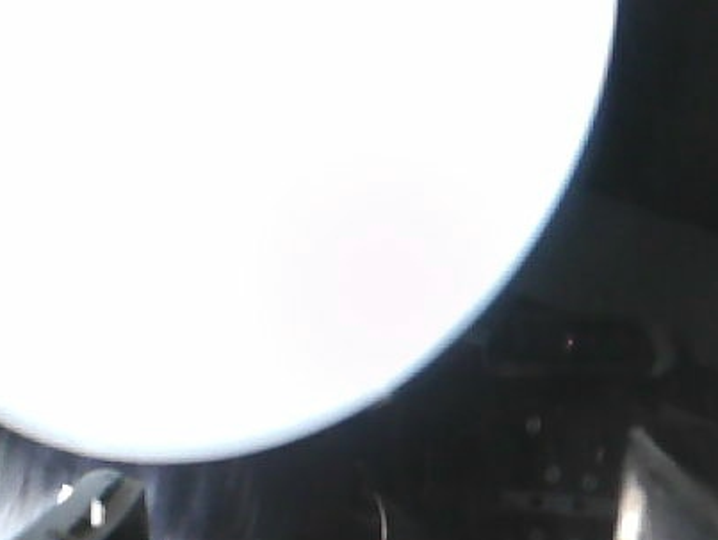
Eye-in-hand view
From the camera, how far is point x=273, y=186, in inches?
7.6 in or so.
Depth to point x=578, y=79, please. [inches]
That's 6.8 in.
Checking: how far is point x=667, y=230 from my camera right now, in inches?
Depth: 7.1 in.
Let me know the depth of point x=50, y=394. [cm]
The camera is 19.4 cm from point x=50, y=394.
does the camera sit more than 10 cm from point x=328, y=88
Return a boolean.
True
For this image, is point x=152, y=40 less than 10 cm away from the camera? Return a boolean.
False
